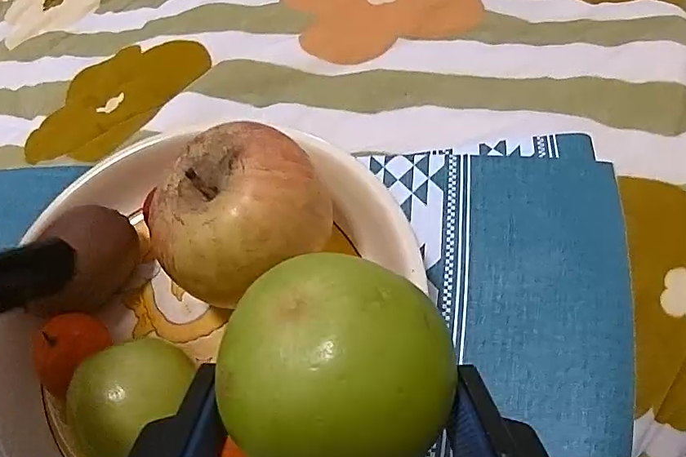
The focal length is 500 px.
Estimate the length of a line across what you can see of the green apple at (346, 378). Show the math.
Actual size ≈ 4.8 cm
Endpoints: (224, 334), (449, 416)
Size in the image = √((449 − 224)² + (416 − 334)²) = 239 px
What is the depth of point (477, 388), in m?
0.10
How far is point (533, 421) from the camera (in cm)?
16.8
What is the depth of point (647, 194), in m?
0.41
